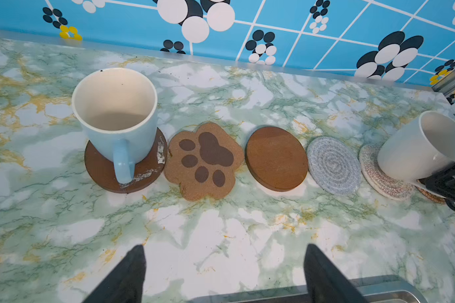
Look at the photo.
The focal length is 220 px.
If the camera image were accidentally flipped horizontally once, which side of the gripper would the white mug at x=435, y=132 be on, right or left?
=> left
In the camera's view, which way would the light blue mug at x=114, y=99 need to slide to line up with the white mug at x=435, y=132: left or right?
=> right
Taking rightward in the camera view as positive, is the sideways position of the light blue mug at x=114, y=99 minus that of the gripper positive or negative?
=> negative
